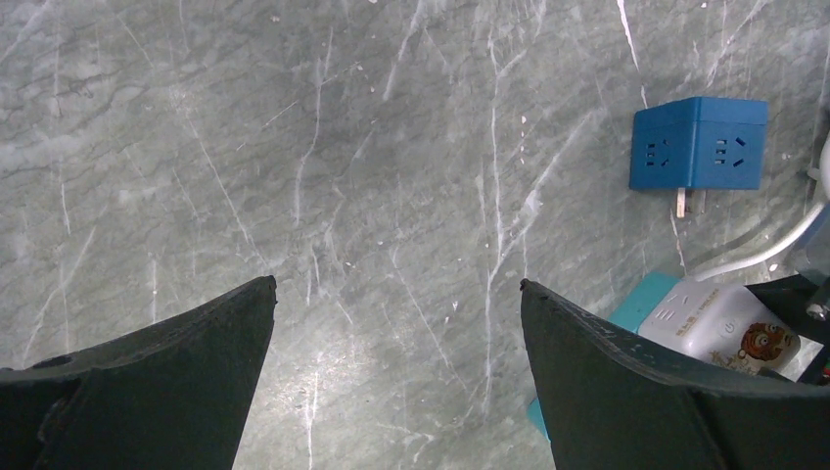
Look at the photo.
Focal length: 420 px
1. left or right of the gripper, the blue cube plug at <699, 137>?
I'm going with right.
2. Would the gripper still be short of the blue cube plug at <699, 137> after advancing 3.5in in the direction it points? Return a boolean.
true
